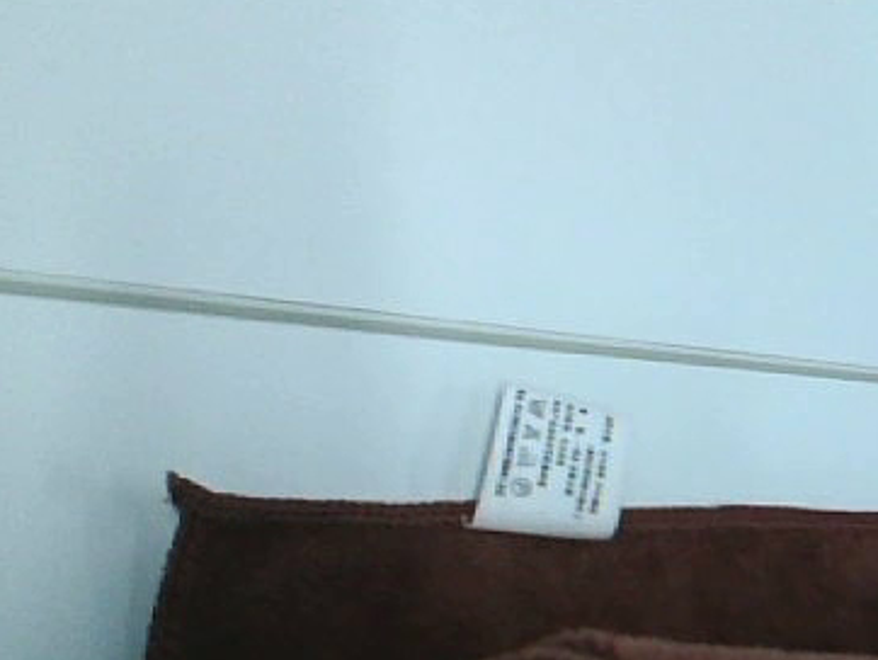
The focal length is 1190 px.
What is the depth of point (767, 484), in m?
0.253
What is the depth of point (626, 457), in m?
0.241
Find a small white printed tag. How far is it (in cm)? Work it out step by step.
Location: (546, 462)
Edge pixels: (485, 454), (621, 483)
Span in the image = sqrt((621 - 485)^2 + (483 - 454)^2) = 139 px
Physical span: about 2.8 cm
Depth = focal length * physical span / span in the image = 1190 * 2.8 / 139 = 24.0 cm
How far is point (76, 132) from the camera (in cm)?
22.0
